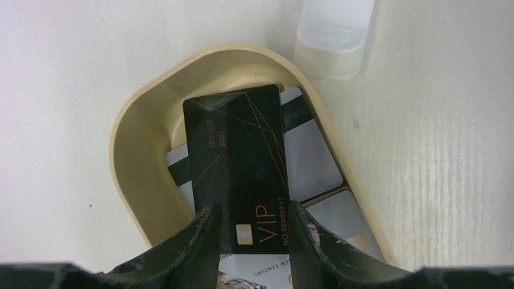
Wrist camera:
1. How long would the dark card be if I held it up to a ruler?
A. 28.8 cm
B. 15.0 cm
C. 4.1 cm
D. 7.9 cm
D.
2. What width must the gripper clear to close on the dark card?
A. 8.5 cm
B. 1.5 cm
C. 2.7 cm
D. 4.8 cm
D.
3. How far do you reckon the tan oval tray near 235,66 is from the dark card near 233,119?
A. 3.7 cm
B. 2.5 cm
B.
